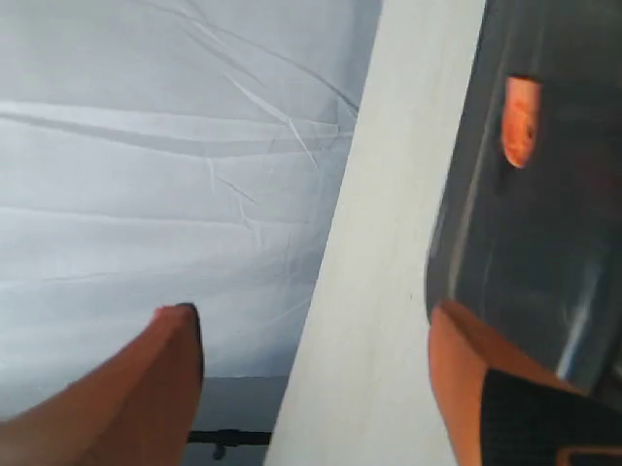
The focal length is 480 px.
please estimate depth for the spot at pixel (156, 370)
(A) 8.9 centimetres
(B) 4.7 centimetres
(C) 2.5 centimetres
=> (A) 8.9 centimetres
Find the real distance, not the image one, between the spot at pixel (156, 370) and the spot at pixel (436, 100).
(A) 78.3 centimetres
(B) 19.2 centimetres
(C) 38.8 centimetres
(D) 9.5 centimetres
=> (C) 38.8 centimetres
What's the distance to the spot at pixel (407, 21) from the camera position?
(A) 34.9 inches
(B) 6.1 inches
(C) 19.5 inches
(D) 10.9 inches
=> (C) 19.5 inches
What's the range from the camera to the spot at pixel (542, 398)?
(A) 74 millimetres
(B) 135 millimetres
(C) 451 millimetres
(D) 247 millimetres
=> (A) 74 millimetres
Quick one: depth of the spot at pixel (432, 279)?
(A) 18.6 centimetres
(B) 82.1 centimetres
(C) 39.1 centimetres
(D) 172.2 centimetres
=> (C) 39.1 centimetres
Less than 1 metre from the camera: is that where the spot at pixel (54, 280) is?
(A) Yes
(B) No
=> (A) Yes
